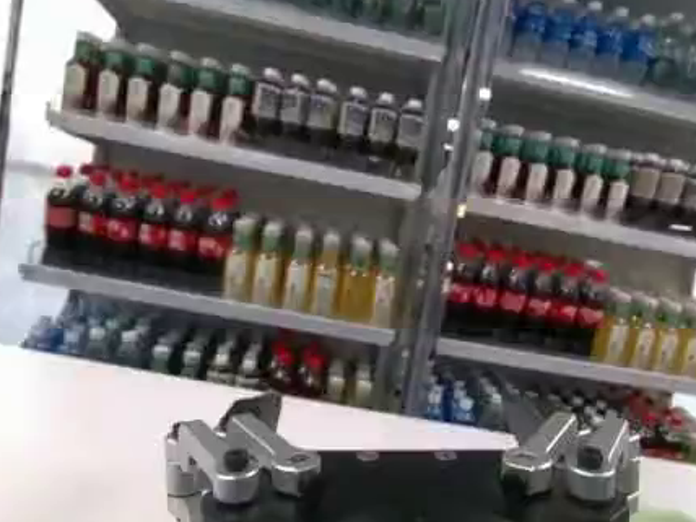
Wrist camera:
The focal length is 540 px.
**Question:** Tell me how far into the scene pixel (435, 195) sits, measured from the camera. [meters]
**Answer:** 1.236 m.

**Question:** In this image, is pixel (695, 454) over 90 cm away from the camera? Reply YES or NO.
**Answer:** YES

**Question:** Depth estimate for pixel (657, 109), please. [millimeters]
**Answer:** It's 1348 mm away.

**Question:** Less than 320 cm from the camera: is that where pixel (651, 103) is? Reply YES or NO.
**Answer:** YES

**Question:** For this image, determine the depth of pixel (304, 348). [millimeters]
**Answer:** Maybe 1394 mm.

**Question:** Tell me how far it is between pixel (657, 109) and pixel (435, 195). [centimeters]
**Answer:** Around 64.7 cm, point to point.

